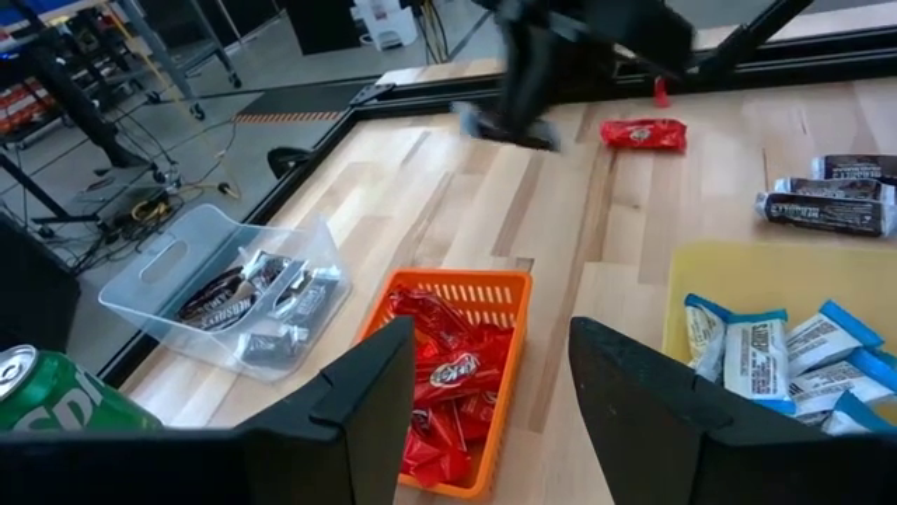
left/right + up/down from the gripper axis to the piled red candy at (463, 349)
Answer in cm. To line the gripper up with the piled red candy at (463, 349) in its own frame, it should move 0.4 centimetres left and 10.9 centimetres down.
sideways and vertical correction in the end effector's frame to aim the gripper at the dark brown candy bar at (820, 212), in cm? It's 26.8 centimetres right and 2.9 centimetres down in the gripper's frame.
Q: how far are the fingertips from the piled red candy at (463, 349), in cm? Looks like 20.3 centimetres.
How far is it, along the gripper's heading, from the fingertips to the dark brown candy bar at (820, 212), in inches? Still 9.3 inches.
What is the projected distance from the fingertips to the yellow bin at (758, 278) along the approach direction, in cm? About 16.6 centimetres, forward only.
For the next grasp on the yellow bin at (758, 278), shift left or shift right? Easy: right.
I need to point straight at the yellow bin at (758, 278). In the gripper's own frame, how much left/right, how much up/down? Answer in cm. Aligning the claw with the yellow bin at (758, 278) in the tool frame takes 18.2 centimetres right and 5.4 centimetres down.
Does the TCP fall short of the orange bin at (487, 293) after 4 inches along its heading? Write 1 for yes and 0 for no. 1
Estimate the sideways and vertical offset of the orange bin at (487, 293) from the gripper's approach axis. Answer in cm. The alignment correction needed for the orange bin at (487, 293) in the gripper's own frame is 1.5 centimetres right and 8.5 centimetres down.
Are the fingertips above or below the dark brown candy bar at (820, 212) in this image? In the image, the fingertips are below the dark brown candy bar at (820, 212).
